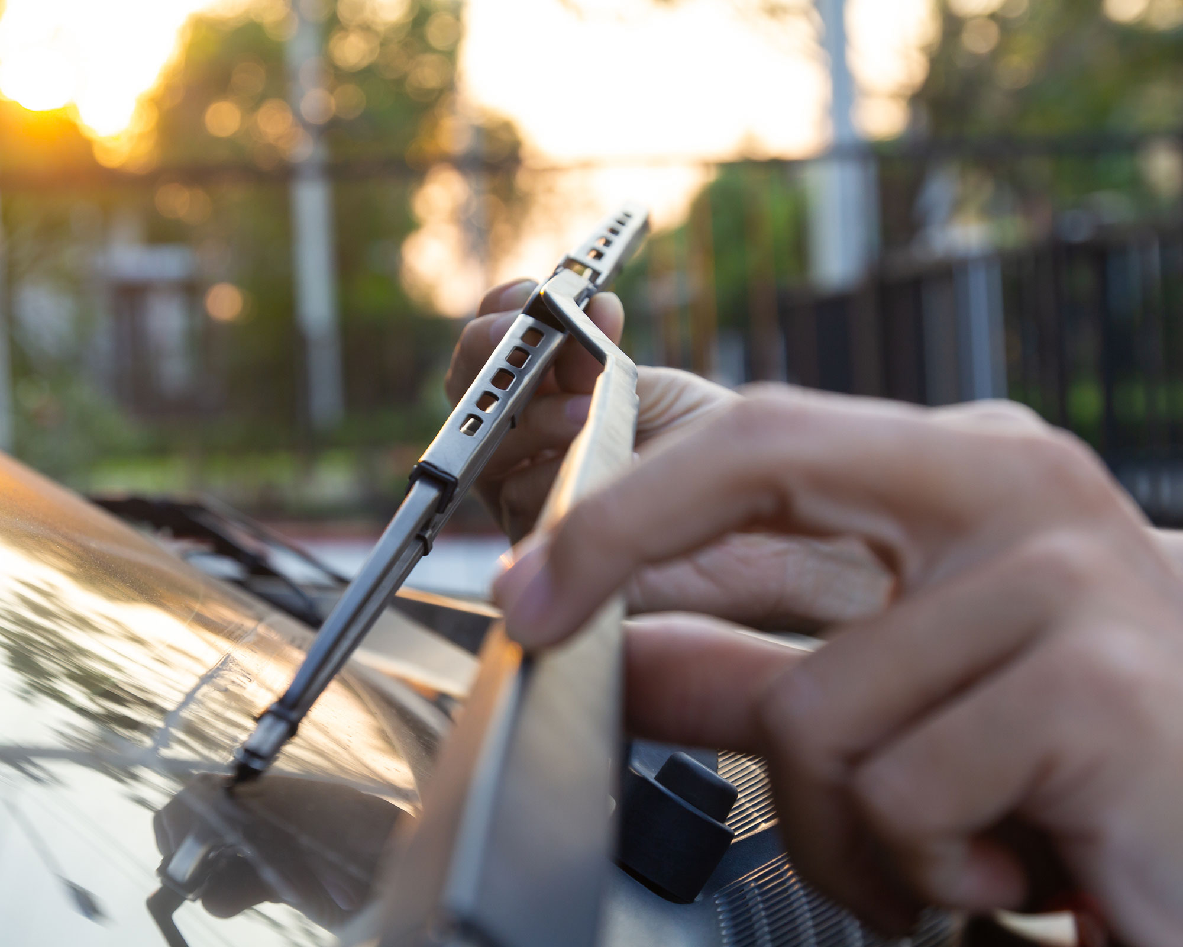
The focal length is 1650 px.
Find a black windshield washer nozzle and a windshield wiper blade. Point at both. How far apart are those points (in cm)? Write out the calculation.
Black windshield washer nozzle: at (674, 825), depth ≈ 46.0 cm
Windshield wiper blade: at (454, 464), depth ≈ 43.6 cm
Difference in the image plane ≈ 11.7 cm
Depth difference = 46.0 - 43.6 = 2.4 cm
Distance = √(difference in the image plane² + depth difference²) = √(11.7² + 2.4²) = 11.9 cm
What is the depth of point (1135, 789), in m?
0.334
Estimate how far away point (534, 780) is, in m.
0.314
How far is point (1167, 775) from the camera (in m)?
0.334
